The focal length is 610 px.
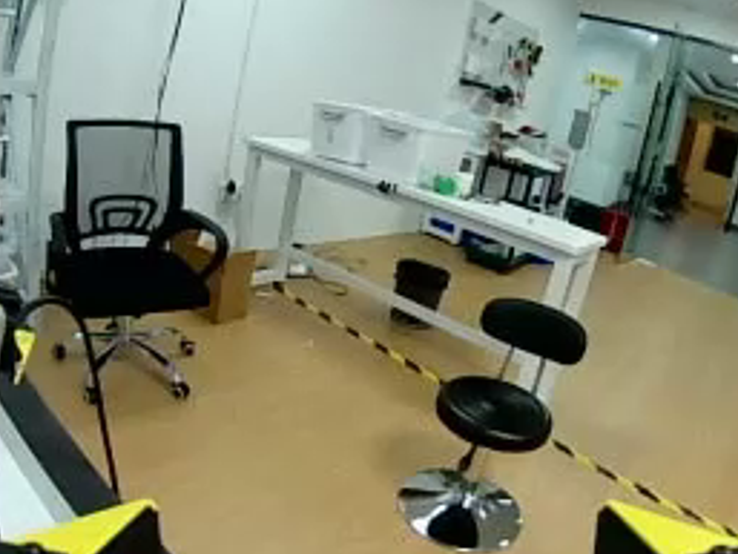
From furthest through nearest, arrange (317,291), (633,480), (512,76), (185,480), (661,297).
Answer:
(512,76)
(661,297)
(317,291)
(633,480)
(185,480)

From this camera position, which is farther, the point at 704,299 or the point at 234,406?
the point at 704,299

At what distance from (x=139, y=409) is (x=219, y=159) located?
4.964 feet

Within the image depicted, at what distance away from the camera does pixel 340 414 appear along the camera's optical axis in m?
2.072

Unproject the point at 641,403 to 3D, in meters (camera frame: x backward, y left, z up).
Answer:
(-2.563, -1.265, -0.578)

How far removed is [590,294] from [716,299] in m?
1.676

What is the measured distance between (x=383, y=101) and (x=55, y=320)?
243.3 cm

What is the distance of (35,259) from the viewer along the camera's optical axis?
80.18 inches

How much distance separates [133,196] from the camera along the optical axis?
196.2 cm

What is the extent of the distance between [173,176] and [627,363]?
7.880ft

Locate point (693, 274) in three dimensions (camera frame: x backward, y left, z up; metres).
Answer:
(-5.312, -3.164, 0.045)

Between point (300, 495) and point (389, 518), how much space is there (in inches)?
10.25

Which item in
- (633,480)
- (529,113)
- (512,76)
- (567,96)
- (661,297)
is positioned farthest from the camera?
(567,96)

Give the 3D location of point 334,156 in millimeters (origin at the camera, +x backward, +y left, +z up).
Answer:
(-2423, 139, 490)

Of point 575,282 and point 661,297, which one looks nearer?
point 575,282

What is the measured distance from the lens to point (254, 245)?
3241 mm

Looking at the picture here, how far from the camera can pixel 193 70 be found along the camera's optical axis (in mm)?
2676

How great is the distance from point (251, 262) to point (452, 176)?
91.0 cm

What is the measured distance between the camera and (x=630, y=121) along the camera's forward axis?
537.3 centimetres

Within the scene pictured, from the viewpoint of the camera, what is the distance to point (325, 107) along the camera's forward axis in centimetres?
238.8

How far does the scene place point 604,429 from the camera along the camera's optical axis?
228.7 cm

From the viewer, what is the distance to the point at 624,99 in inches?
211.34

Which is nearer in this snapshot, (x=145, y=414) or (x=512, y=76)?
(x=145, y=414)
